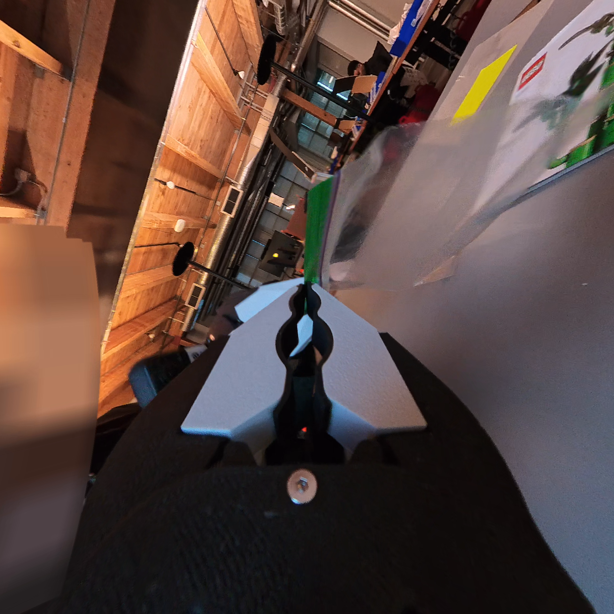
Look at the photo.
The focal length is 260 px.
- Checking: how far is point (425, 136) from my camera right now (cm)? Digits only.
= 10.3
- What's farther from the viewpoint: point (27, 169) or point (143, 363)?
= point (27, 169)
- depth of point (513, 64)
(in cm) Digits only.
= 29.9
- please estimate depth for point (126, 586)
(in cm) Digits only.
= 3.9
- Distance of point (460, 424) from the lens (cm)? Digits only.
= 6.5
